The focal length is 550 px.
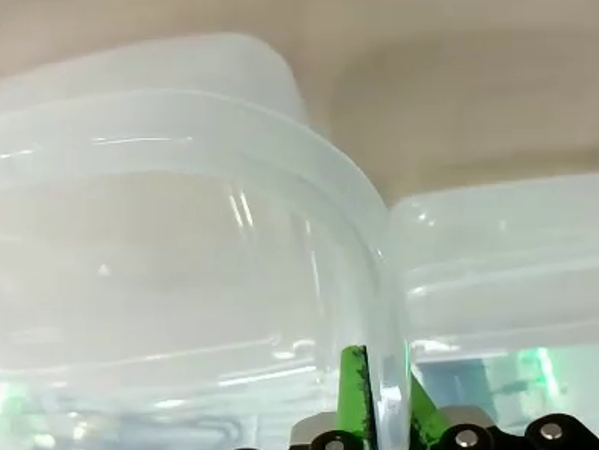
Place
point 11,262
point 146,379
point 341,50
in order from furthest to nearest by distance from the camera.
point 146,379
point 11,262
point 341,50

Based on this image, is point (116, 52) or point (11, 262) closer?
point (116, 52)

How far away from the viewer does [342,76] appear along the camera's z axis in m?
0.28

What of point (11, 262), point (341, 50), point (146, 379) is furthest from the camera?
point (146, 379)

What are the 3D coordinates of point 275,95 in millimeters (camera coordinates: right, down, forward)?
(-13, -69, 291)

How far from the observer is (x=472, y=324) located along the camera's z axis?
390 millimetres

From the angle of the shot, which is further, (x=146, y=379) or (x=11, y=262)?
(x=146, y=379)

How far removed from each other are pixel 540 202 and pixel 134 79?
233mm

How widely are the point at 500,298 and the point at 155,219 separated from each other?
241 mm

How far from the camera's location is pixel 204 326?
363 millimetres

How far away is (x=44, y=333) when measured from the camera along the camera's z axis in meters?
0.37

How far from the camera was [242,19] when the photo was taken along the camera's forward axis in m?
0.27

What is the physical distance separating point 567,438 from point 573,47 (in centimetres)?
23.9

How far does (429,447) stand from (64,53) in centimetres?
27.1

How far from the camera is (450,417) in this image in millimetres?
113

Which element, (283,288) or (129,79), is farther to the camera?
(283,288)

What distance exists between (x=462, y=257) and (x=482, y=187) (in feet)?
0.30

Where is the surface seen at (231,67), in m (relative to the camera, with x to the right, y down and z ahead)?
(-0.037, -0.082, 0.282)

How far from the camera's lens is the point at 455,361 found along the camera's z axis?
1.352 feet

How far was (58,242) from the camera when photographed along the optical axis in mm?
325

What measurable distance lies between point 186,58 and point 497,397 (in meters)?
0.35

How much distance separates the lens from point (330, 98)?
11.46 inches

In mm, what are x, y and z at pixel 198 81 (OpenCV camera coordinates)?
(-55, -77, 287)
